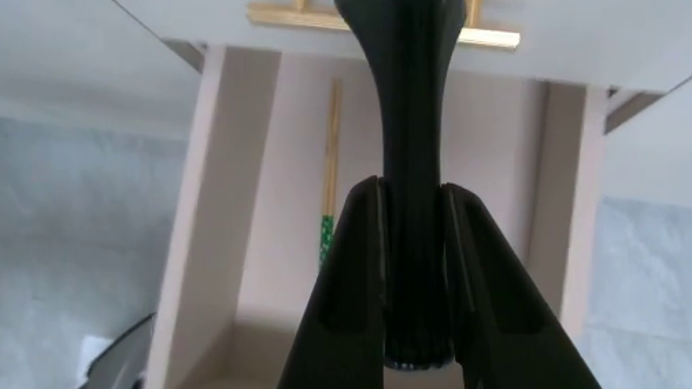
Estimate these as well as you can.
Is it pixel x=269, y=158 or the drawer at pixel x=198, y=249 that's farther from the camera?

Pixel x=269, y=158.

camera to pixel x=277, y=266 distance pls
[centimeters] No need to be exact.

Roughly 55 centimeters.

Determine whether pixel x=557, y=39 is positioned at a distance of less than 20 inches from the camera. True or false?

True.

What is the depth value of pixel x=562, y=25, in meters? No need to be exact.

Roughly 0.29 meters.

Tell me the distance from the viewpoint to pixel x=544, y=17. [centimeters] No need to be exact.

Roughly 28 centimeters.

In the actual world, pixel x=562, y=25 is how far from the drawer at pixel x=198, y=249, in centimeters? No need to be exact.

Roughly 36 centimeters.

